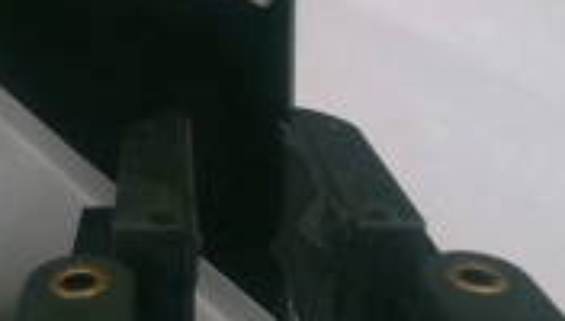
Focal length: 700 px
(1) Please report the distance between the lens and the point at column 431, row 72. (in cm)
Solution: Around 29 cm.
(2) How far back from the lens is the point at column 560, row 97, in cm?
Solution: Around 29 cm.
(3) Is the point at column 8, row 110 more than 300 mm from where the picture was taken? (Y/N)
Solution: N.
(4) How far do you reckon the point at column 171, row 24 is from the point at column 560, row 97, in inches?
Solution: Around 9 in.
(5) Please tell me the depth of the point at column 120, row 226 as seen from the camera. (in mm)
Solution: Around 74 mm.
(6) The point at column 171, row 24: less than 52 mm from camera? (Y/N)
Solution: N.
